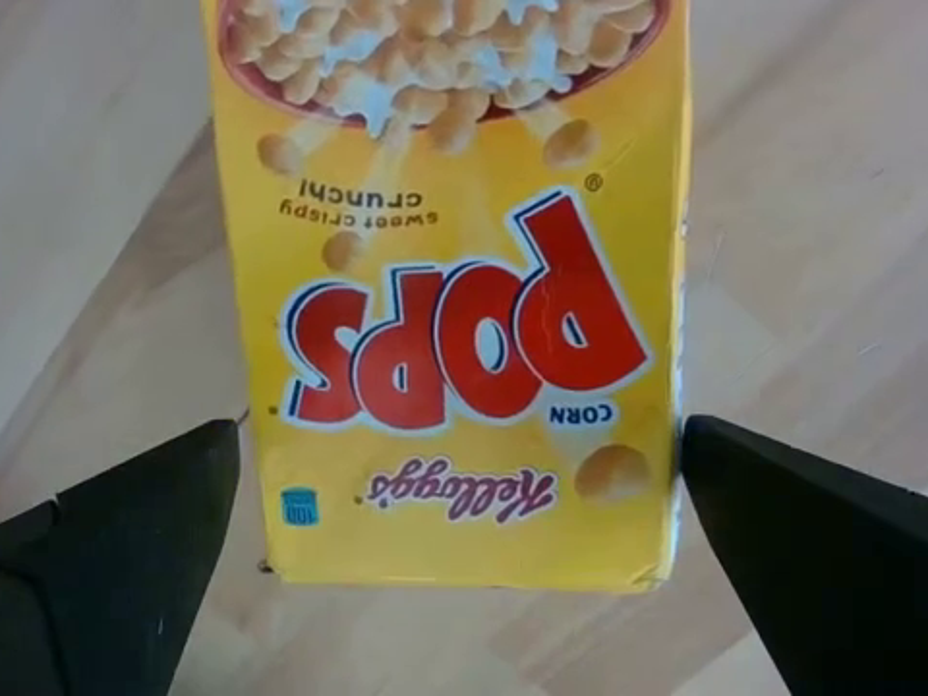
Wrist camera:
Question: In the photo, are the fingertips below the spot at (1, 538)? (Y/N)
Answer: N

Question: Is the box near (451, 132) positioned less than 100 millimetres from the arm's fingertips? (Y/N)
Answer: Y

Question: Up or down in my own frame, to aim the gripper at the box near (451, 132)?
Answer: up

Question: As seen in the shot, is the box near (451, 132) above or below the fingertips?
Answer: above

